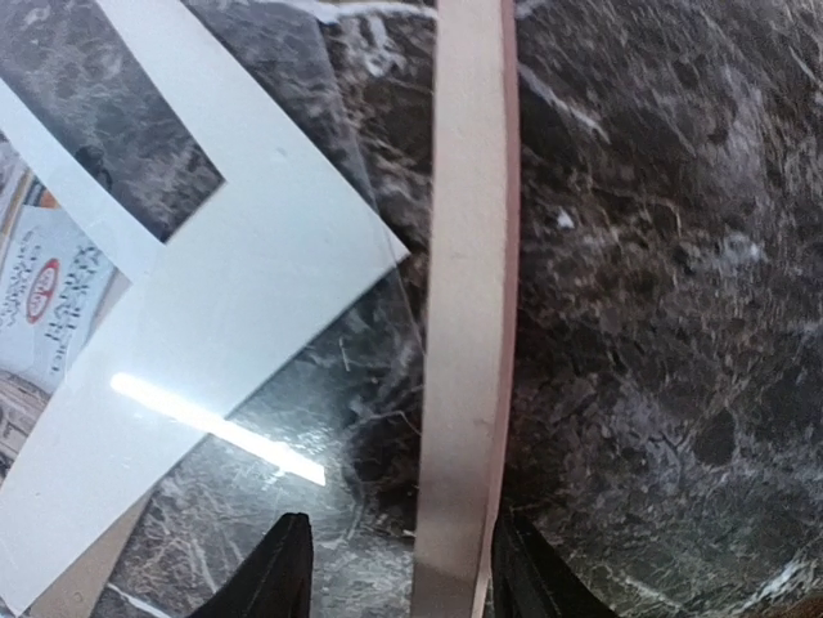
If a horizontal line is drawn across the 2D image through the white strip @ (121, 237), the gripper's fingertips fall below it.
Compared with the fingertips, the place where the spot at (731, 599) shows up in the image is lower.
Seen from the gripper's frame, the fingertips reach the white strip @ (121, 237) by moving 8.9 centimetres left, 5.6 centimetres up and 5.6 centimetres forward.
